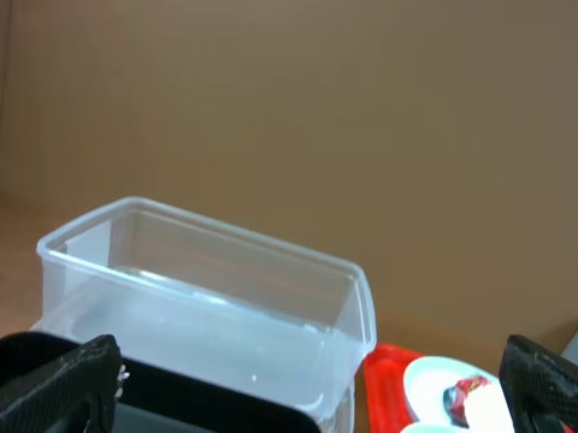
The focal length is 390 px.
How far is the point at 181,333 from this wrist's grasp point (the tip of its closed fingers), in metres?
0.285

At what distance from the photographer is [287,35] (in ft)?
1.790

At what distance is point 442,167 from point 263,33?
0.323 m

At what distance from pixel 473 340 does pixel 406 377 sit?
24.6 cm

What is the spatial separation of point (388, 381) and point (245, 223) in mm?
316

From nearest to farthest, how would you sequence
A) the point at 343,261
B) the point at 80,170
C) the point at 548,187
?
the point at 343,261, the point at 548,187, the point at 80,170

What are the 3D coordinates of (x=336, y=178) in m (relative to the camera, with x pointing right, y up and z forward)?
(0.073, 0.058, 0.592)

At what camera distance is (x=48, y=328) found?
37.9cm

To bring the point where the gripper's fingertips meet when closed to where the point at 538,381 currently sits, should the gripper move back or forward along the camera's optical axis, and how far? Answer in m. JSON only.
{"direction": "back", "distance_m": 0.018}

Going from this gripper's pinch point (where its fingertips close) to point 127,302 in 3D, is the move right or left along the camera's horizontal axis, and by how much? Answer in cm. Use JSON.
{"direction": "left", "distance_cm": 14.5}

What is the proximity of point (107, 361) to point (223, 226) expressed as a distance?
0.414 m

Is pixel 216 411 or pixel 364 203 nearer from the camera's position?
pixel 216 411

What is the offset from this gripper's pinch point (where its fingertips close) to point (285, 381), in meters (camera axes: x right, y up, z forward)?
(-0.008, -0.116, 0.260)

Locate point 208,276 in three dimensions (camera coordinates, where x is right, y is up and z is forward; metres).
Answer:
(-0.103, -0.077, 0.515)

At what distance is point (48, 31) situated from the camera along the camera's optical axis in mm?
589

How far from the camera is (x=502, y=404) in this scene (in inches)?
18.41

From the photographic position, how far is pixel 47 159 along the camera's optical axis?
0.646 m

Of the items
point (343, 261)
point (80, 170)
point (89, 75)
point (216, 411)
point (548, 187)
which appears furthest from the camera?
point (80, 170)

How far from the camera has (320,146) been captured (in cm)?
58.2

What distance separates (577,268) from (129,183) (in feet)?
2.372

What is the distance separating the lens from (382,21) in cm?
52.4

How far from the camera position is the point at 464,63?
525 millimetres

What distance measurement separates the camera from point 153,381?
0.330m

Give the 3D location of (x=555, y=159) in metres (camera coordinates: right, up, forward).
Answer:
(0.390, 0.084, 0.543)

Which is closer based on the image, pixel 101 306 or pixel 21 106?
pixel 101 306

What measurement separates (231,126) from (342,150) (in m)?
0.169

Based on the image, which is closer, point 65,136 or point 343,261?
point 343,261
